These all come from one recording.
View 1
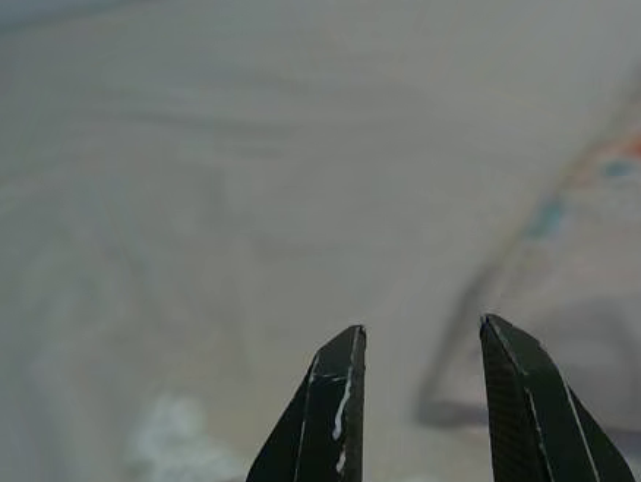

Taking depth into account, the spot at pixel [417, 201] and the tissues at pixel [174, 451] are 26.9 cm apart.
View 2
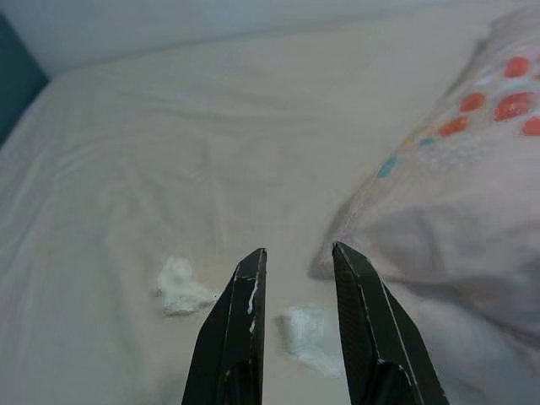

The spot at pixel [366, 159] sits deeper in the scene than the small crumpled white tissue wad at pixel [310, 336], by 17.5 cm.
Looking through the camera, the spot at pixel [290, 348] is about 32.7 cm away.
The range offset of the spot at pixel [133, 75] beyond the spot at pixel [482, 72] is 37.7 cm.
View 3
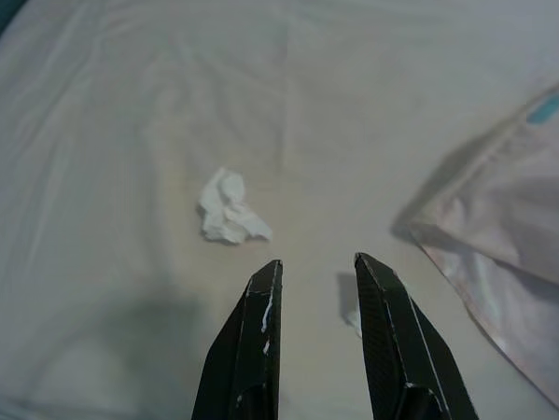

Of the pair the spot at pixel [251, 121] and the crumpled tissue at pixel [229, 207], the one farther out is the spot at pixel [251, 121].
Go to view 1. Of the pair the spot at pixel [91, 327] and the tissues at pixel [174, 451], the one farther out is the spot at pixel [91, 327].
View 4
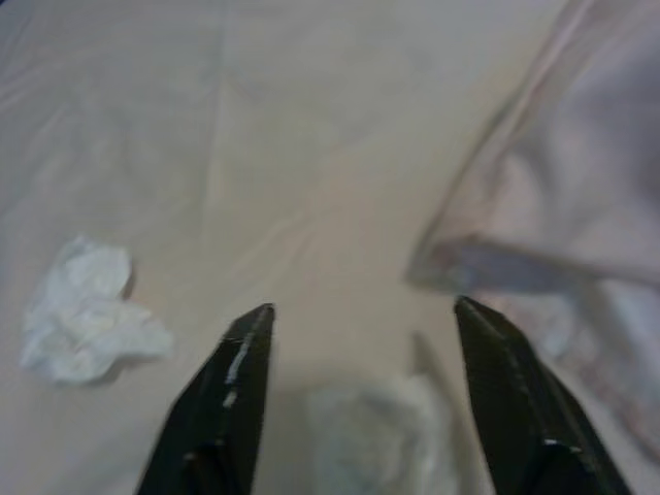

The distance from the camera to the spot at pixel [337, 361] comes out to 14.0 cm.
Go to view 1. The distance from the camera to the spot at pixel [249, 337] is 43.5 cm.
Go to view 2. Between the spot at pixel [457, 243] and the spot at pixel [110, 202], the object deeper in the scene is the spot at pixel [110, 202].
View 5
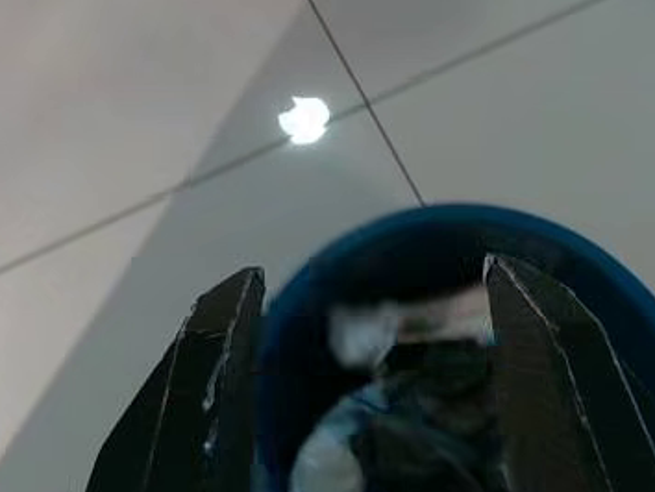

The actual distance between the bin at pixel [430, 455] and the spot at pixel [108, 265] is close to 40.7 cm.
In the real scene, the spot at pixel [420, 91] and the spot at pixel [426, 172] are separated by 9.1 cm, point to point.
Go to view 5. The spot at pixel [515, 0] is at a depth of 81.5 cm.
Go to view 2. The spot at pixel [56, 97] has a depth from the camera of 78.2 cm.
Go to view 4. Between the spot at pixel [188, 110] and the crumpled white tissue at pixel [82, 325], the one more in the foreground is the crumpled white tissue at pixel [82, 325].
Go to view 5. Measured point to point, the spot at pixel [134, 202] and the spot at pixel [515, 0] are 46.5 cm apart.
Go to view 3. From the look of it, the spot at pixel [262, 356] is 7.5 cm from the camera.
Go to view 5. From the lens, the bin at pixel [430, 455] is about 50.9 cm away.
